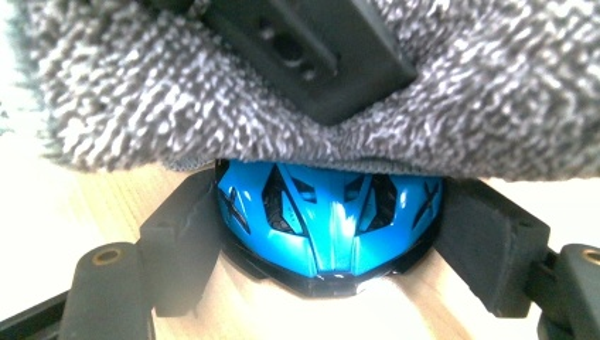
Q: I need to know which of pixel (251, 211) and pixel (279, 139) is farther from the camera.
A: Pixel (251, 211)
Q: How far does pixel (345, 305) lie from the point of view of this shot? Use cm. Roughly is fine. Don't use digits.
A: Nine centimetres
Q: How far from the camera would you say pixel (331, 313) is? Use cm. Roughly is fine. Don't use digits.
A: Nine centimetres
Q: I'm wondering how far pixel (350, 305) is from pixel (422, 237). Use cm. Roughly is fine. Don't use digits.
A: Three centimetres
